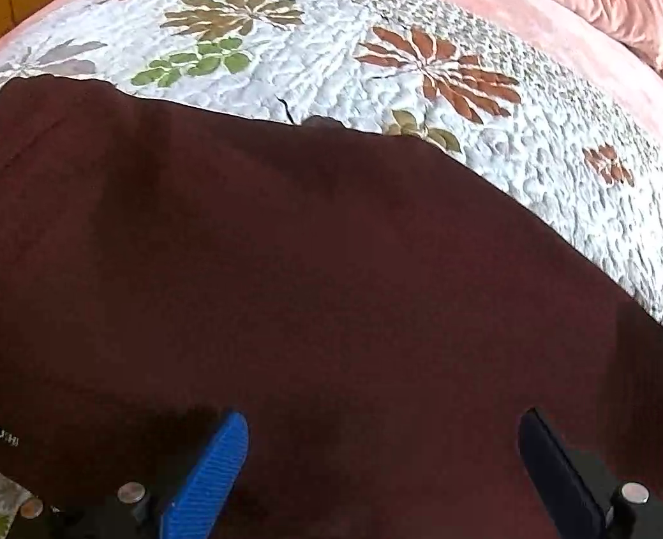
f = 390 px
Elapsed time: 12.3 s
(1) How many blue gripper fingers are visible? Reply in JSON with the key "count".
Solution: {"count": 1}
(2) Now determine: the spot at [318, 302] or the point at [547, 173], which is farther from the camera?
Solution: the point at [547, 173]
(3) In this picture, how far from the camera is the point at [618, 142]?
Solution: ~36.9cm
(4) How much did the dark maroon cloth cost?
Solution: The photo doesn't show what the cloth cost, so I can't tell.
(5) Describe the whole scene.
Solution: A dark maroon piece of fabric is spread over a white quilted cover with a floral and leaf pattern. Parts of a gripper poke in along the bottom edge, and some pink fabric shows at the top right.
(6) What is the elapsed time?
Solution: The elapsed time is 12.3 s.
